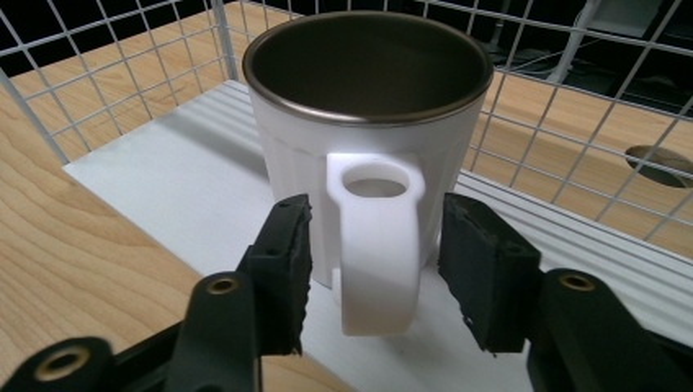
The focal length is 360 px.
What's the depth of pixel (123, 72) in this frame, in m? 0.363 m
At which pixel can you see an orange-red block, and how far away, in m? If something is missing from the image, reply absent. absent
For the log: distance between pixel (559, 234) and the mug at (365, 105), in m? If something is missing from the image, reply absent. 0.130 m
